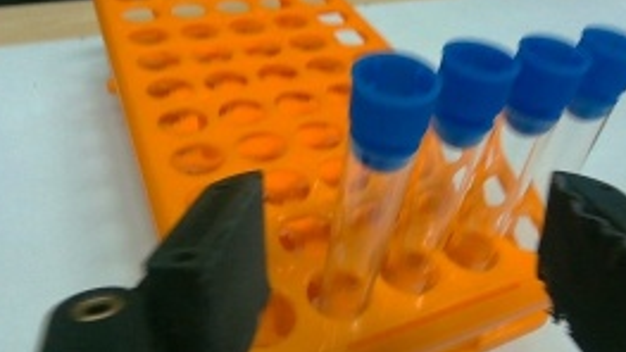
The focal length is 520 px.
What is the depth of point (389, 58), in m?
0.095
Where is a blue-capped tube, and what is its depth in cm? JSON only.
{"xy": [393, 96], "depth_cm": 9.6}
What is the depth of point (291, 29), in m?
0.252
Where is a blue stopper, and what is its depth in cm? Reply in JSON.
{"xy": [551, 60], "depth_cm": 11.7}
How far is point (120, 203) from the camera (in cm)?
22.2
